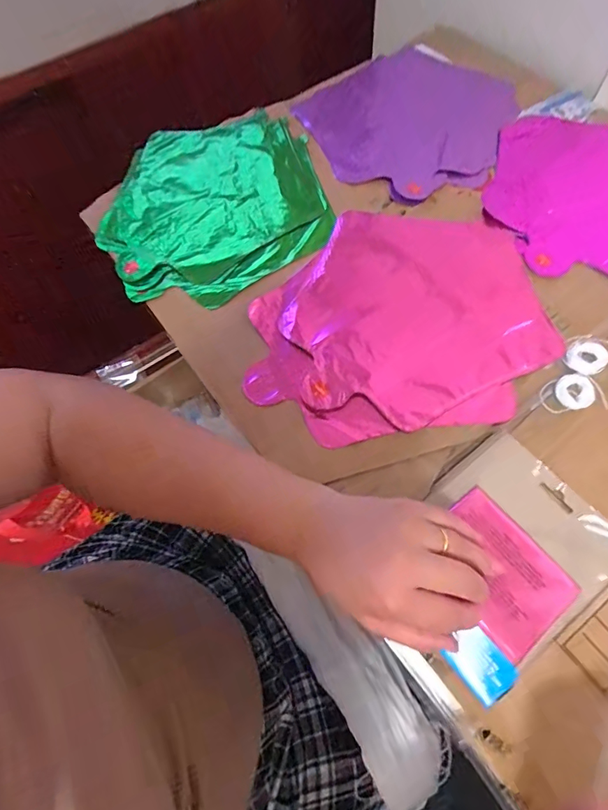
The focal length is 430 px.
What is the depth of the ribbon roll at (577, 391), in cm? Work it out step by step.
Edges: (553, 391), (595, 391)
Real size ≈ 3.3 cm
Size in pixels = 595 - 553 = 42 px
Distance from the camera = focal length * real size / size in pixels = 430 * 3.3 / 42 = 33.8 cm
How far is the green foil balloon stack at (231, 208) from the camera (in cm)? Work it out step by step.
Edges: (102, 251), (306, 135)
Real size ≈ 25.4 cm
Size in pixels = sqrt((306 - 102)^2 + (251 - 135)^2) = 235 px
Distance from the camera = focal length * real size / size in pixels = 430 * 25.4 / 235 = 46.5 cm
